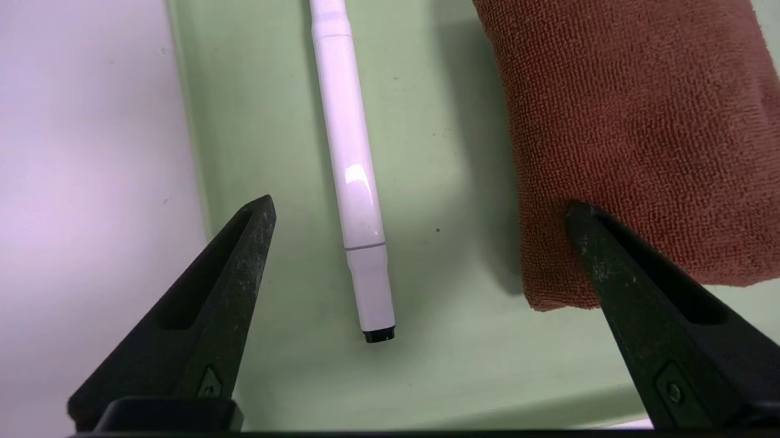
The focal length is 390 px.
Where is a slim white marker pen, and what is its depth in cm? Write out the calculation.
Pixel: (361, 230)
Edges: (333, 172), (372, 166)
Apparent span = sqrt((372 - 333)**2 + (172 - 166)**2) = 39 px
Real span ~ 1.5 cm
Depth = focal length * real span / apparent span = 390 * 1.5 / 39 = 15.0 cm
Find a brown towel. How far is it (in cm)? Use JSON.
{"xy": [640, 76], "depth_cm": 11.1}
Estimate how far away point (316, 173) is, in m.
0.160
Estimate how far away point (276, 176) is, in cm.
15.9
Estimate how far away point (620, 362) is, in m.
0.164
